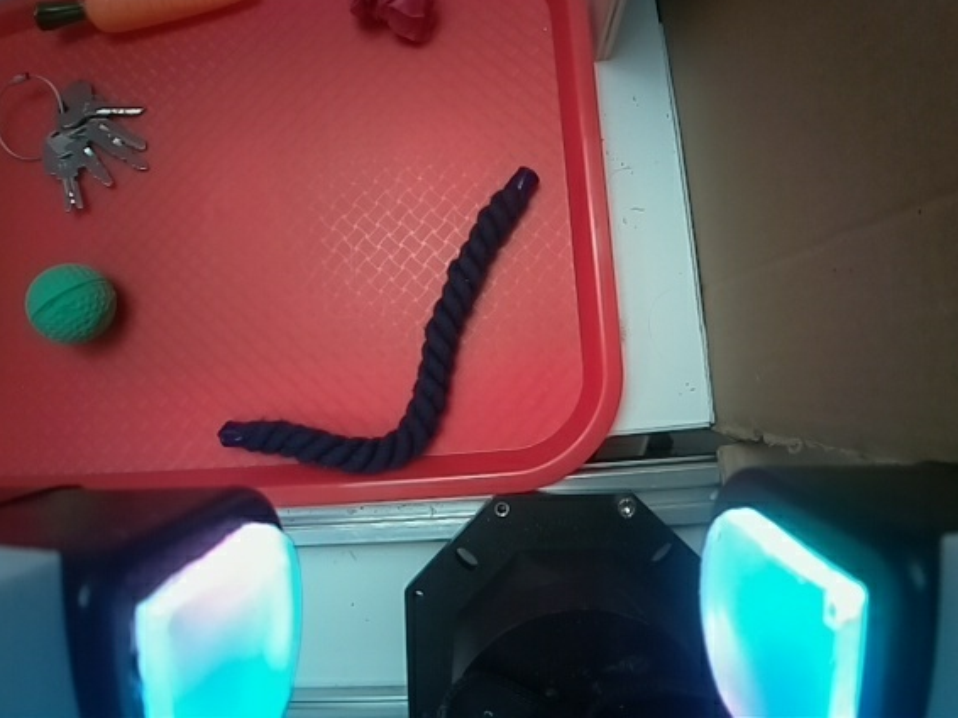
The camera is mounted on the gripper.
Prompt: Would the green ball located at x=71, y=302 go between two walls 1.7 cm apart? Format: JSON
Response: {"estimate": false}

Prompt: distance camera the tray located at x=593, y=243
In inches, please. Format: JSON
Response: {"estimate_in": 11.1}

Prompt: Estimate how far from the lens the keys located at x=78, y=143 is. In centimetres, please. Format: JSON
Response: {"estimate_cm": 30.1}

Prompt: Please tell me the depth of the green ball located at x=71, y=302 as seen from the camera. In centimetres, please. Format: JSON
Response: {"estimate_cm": 26.0}

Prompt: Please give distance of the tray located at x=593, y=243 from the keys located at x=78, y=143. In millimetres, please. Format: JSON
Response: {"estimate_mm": 293}

